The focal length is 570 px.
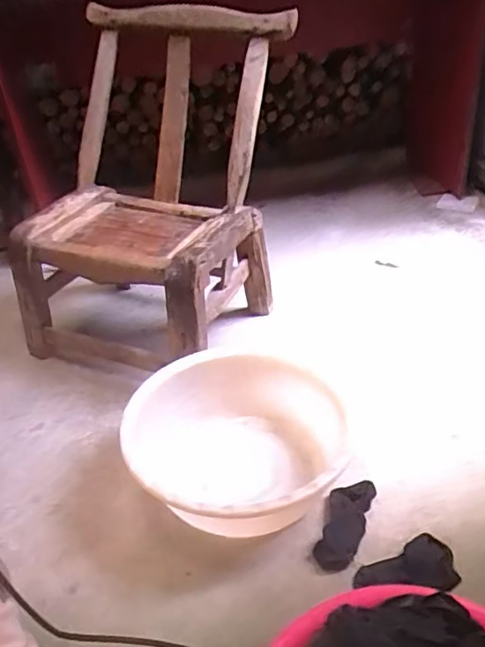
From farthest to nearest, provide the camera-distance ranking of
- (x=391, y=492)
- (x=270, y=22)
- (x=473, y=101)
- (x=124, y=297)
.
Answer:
(x=473, y=101) > (x=124, y=297) > (x=270, y=22) > (x=391, y=492)

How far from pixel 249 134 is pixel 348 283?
527 mm

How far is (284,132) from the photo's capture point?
213.3cm

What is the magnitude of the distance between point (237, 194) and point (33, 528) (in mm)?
703

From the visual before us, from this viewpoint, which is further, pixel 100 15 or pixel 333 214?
pixel 333 214

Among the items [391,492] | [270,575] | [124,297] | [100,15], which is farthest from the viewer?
[124,297]

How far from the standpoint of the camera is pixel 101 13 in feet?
4.084

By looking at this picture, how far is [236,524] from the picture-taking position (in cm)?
83.3

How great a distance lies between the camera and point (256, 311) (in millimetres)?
1307

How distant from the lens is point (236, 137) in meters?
1.130

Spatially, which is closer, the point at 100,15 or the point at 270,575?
the point at 270,575

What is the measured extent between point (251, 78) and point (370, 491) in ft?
2.623

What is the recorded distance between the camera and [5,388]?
1.170 m

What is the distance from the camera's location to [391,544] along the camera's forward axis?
81.5 cm

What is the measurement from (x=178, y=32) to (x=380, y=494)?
106.6 centimetres

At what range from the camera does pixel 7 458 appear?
3.252 ft

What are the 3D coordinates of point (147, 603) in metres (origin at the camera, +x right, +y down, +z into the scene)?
(-0.131, 0.387, 0.756)

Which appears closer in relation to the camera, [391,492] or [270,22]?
[391,492]

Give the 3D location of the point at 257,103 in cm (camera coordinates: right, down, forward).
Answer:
(2.7, -41.7, 111.2)

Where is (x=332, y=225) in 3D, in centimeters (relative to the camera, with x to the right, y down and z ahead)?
(27.1, -29.2, 173.2)

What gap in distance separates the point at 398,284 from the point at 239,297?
16.24 inches

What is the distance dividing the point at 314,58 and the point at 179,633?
1755mm

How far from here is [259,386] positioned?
1011 millimetres
